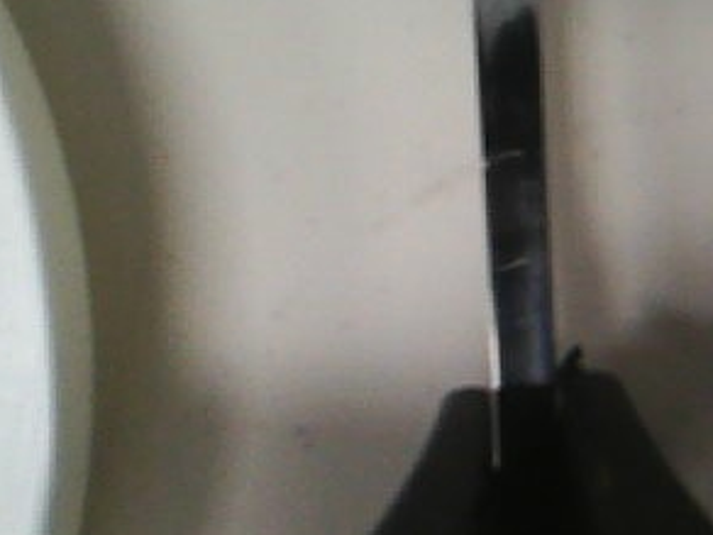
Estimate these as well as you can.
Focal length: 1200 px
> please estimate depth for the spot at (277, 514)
Approximately 13.9 cm.
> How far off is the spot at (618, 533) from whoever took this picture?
Approximately 8.6 cm.
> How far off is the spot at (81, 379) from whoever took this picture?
Approximately 13.1 cm.
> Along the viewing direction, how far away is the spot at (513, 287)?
Approximately 12.0 cm.
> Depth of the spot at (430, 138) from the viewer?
Approximately 12.9 cm.
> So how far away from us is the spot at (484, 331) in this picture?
Approximately 12.8 cm.
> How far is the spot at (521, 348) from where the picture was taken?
Approximately 12.0 cm.
